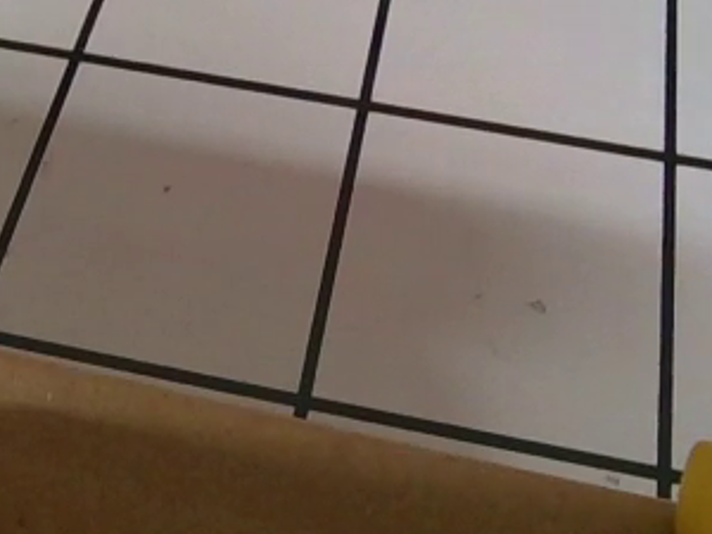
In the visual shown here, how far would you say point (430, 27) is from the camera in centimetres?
32.1

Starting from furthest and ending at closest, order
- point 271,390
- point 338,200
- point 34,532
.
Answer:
point 338,200, point 271,390, point 34,532

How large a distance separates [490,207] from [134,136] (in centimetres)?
11.6

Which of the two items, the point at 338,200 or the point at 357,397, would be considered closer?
the point at 357,397

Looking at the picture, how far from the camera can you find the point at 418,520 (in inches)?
3.83

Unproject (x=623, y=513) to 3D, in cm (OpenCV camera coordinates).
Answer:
(2.7, 2.4, 9.9)

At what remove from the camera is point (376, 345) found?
27.6cm

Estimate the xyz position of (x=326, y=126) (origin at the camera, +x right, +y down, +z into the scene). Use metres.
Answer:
(-0.010, -0.046, 0.303)

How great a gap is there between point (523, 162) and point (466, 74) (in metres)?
0.037

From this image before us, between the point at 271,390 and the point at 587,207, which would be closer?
the point at 271,390

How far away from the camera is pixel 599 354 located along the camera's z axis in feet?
0.913

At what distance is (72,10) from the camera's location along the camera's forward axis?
0.317 m

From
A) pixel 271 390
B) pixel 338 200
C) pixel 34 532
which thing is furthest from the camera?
pixel 338 200

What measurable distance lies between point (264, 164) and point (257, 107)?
0.84 inches

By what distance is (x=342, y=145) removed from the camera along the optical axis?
30.1cm

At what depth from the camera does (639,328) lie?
0.282 meters

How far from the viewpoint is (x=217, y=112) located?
304mm

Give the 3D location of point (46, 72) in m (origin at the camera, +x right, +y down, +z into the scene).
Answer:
(-0.105, -0.066, 0.306)

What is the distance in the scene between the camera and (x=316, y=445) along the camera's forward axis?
10.0 cm

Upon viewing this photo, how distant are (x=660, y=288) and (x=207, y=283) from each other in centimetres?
13.5

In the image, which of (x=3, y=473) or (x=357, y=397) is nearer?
(x=3, y=473)

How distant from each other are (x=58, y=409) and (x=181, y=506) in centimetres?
1.7

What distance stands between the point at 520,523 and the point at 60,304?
0.206m
